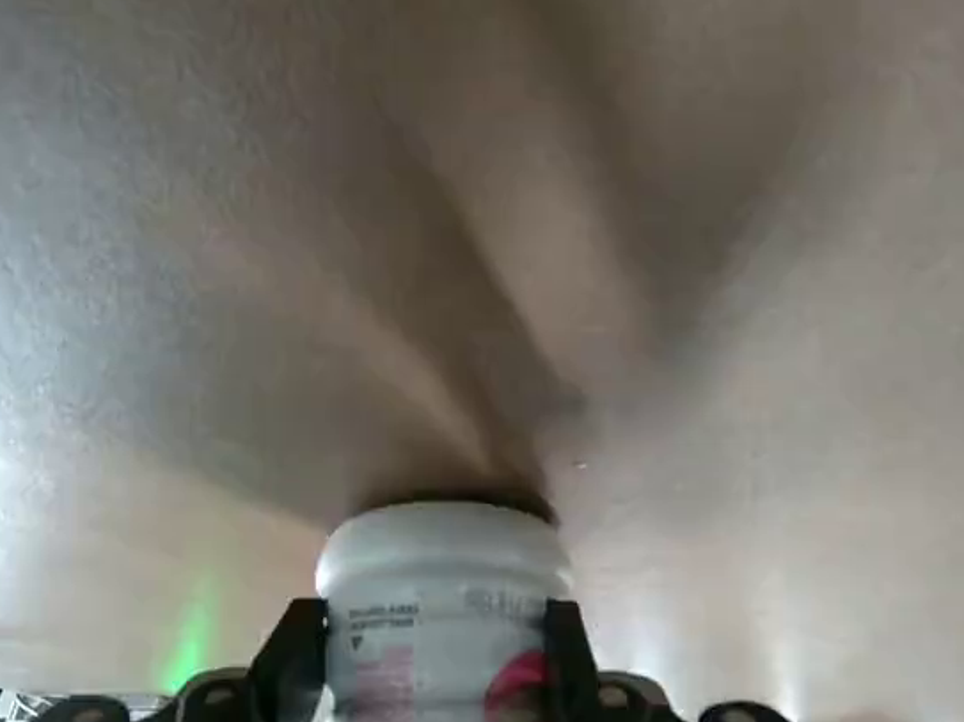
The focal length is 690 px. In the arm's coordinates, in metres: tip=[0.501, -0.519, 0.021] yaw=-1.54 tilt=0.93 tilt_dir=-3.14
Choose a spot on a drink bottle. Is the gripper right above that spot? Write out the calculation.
Drink bottle: pixel (437, 682)
Spot straight below the gripper: (444, 513)
Gap right in the image ≈ 0.003 m
Gap up in the image ≈ 0.025 m (measured parallel to the ground, though from here the point appears below the landing spot)
Image right, in the arm's axes = (cos(yaw), sin(yaw)) = (cos(-1.54), sin(-1.54)) = (0.031, -1.000)
Image up, in the arm's axes = (-sin(yaw), cos(yaw)) = (1.000, 0.031)
Move = gap right × image right + gap up × image up = 0.003 × (0.031, -1.000) + 0.025 × (1.000, 0.031) = (0.025, -0.002) m
New position = tip + move = (0.501, -0.519) + (0.025, -0.002) = (0.526, -0.521) m
Length of the move = √(0.025² + (-0.002)²) = 0.025 m
Lined up (within 0.02 m)? 0.025 ≥ 0.02, so no
